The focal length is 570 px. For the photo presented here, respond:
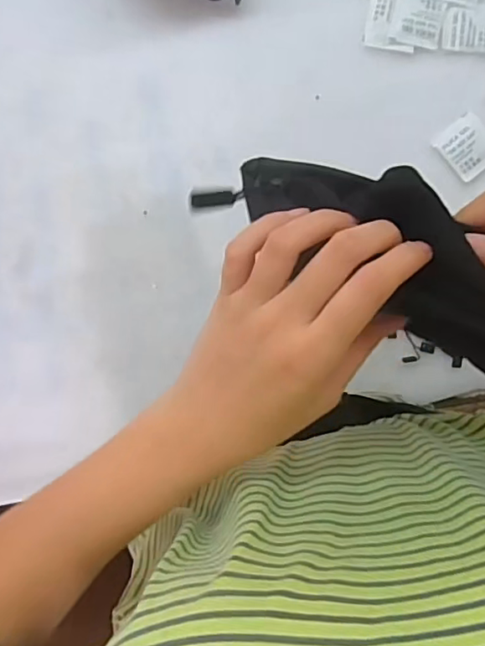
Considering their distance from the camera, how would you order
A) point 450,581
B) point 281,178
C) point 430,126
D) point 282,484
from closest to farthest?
point 450,581
point 281,178
point 282,484
point 430,126

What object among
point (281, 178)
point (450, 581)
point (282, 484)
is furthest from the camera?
point (282, 484)

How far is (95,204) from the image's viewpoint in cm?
45.9

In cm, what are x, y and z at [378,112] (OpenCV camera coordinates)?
(10.5, -16.3, 42.7)

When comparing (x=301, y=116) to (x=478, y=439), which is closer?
(x=478, y=439)

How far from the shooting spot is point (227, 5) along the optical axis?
0.44 metres

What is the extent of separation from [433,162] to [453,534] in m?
0.28

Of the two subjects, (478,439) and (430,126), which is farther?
(430,126)

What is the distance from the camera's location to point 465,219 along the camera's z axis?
25.3 cm

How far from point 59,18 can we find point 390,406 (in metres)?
0.40

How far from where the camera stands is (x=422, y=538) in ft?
0.82

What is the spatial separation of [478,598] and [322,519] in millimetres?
78

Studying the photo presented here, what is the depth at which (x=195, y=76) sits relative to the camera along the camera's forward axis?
44.8 centimetres

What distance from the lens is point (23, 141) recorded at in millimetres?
467

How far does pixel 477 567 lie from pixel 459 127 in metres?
0.32

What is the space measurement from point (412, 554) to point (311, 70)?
1.150 feet

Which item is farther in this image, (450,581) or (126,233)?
(126,233)

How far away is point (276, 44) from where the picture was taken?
436mm

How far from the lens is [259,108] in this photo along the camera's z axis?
17.37 inches

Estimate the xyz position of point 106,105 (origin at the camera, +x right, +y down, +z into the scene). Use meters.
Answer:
(-0.109, -0.177, 0.460)

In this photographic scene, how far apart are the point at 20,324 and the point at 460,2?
16.80 inches

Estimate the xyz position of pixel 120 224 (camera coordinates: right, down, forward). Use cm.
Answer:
(-9.6, -8.0, 45.7)

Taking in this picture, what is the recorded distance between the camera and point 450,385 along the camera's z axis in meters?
0.43
